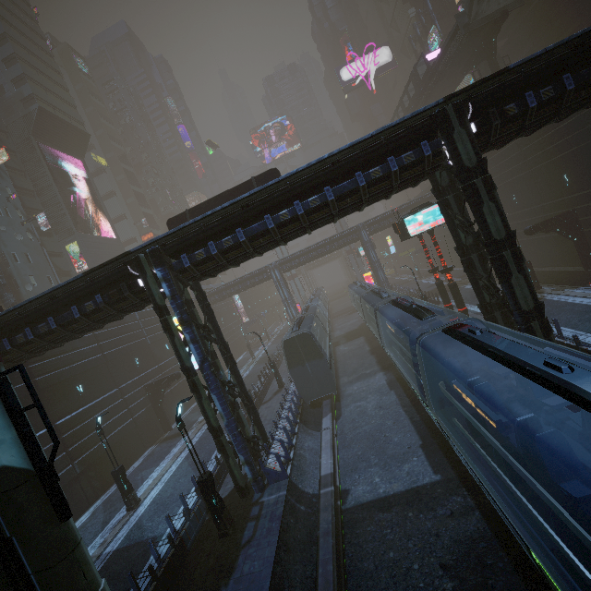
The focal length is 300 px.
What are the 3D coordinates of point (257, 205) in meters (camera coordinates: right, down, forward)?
(-1.56, -3.68, 12.06)

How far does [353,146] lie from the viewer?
37.1 feet

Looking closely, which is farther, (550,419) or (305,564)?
(305,564)

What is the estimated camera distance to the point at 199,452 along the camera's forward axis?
20.4m

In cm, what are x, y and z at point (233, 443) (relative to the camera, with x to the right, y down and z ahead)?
(-281, 668, 1332)

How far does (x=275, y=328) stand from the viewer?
7119cm

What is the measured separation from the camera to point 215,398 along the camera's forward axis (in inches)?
521

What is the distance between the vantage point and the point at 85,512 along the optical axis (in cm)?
1881

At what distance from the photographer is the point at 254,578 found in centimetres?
945

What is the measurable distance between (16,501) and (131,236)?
2989 inches

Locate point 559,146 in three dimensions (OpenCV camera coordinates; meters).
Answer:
(19.57, -11.07, 21.94)

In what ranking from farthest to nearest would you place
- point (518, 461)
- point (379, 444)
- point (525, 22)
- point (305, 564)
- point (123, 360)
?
point (525, 22), point (123, 360), point (379, 444), point (305, 564), point (518, 461)

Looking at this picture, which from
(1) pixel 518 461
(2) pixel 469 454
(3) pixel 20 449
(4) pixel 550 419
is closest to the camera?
(3) pixel 20 449

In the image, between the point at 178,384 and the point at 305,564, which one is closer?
the point at 305,564

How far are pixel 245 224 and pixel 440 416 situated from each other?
10327 millimetres

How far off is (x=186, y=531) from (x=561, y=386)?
14.0 metres

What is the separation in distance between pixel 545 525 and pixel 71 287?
58.4ft

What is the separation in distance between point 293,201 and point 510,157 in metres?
26.2

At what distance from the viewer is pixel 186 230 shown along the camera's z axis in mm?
12781

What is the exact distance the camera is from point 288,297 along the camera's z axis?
42719 mm

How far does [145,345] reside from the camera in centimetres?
3023

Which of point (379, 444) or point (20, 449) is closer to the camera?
point (20, 449)

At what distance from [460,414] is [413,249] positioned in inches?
2338
